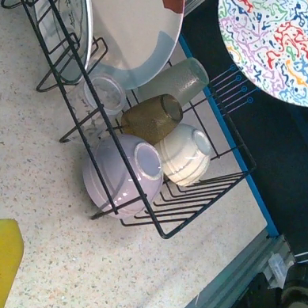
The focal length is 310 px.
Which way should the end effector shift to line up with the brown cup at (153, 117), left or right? left
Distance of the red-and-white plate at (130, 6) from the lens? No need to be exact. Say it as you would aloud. seventeen inches
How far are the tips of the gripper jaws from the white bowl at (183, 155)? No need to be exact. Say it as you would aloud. sixteen inches
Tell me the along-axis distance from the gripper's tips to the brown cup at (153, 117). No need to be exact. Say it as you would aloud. fourteen inches
